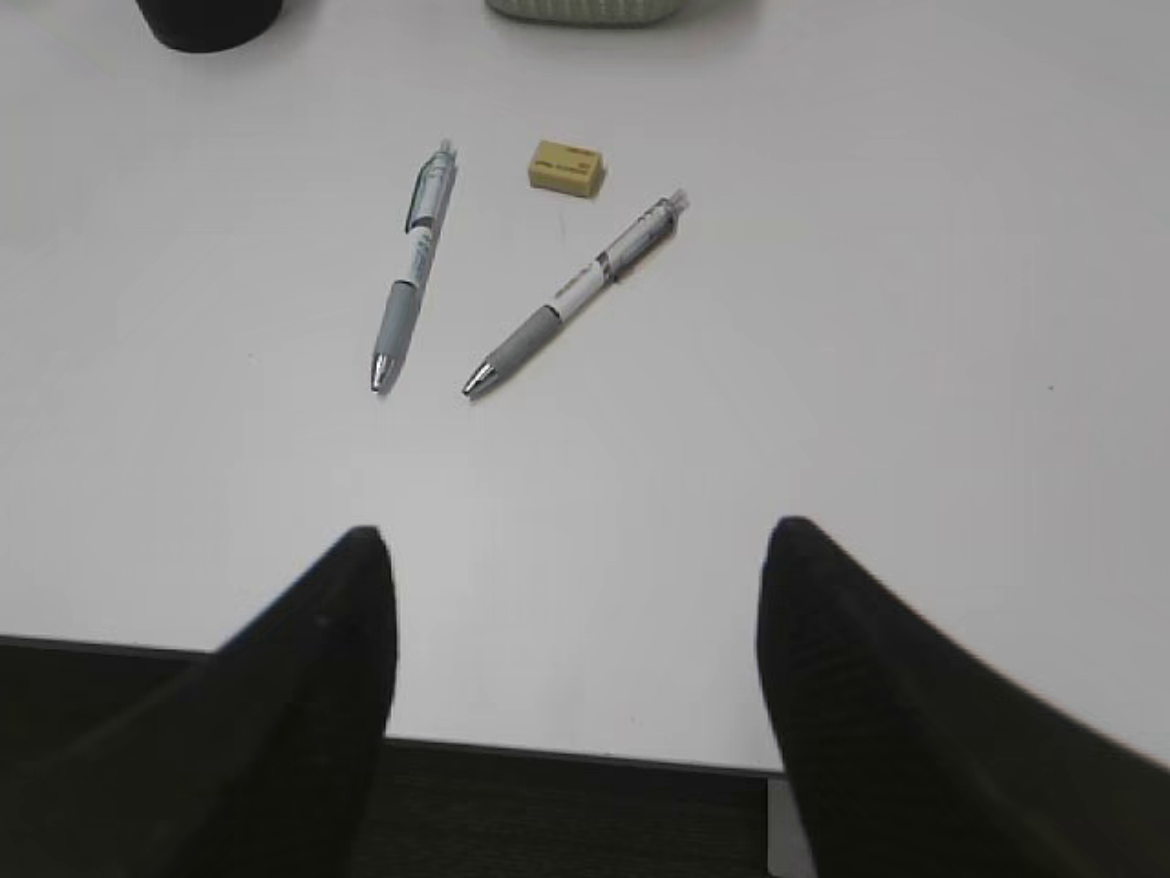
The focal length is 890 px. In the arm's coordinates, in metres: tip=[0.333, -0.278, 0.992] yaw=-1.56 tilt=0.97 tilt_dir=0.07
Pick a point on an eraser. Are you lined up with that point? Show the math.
Eraser: at (562, 169)
Where the gripper would land if lowered vertically: (624, 802)
Offset right in the image ~ -0.017 m
Offset up in the image ~ 0.280 m
Image right, in the arm's axes = (cos(yaw), sin(yaw)) = (cos(-1.56), sin(-1.56)) = (0.011, -1.000)
Image up, in the arm's axes = (-sin(yaw), cos(yaw)) = (1.000, 0.011)
Move = offset right * image right + offset up * image up = -0.017 * (0.011, -1.000) + 0.280 * (1.000, 0.011) = (0.280, 0.020) m
Goal = tip + move = (0.333, -0.278) + (0.280, 0.020) = (0.613, -0.258) m
Distance to move = sqrt(0.280**2 + 0.020**2) = 0.281 m
Lined up (within 0.02 m)? 0.281 >= 0.02, so no
